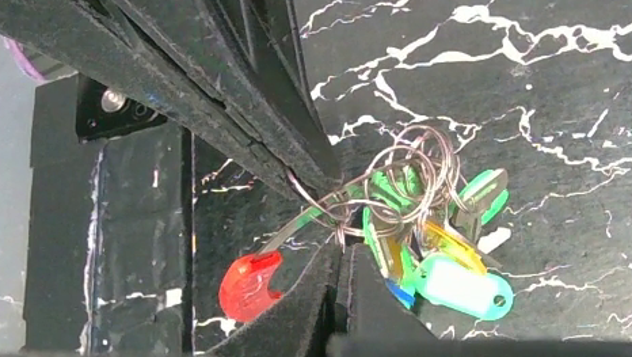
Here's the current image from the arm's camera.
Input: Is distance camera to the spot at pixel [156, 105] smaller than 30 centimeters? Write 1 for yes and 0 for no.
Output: 1
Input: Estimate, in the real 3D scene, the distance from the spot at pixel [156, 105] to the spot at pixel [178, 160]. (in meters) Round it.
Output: 0.25 meters.
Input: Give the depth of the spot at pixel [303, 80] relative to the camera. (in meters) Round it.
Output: 0.16 meters.
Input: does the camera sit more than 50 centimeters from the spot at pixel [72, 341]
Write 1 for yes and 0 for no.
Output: 0
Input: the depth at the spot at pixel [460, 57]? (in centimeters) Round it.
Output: 33 centimeters.
